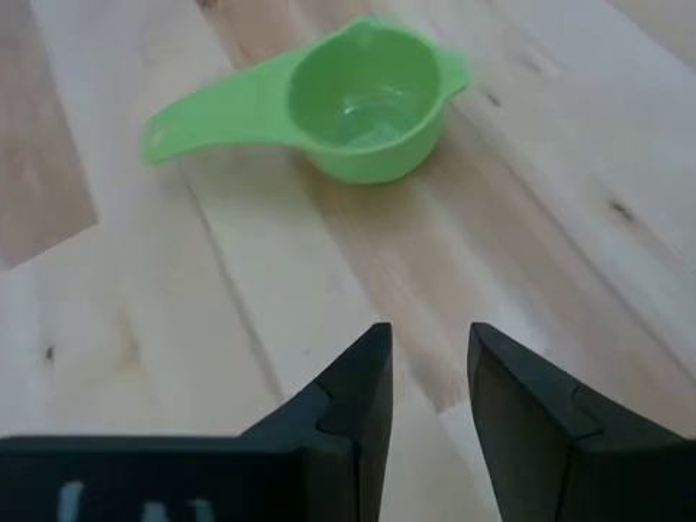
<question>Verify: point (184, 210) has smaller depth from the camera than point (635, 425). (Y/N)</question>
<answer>N</answer>
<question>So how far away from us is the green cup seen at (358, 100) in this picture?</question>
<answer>0.210 metres</answer>
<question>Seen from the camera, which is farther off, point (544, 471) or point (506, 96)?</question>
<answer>point (506, 96)</answer>
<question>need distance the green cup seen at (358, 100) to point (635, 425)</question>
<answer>0.181 metres</answer>
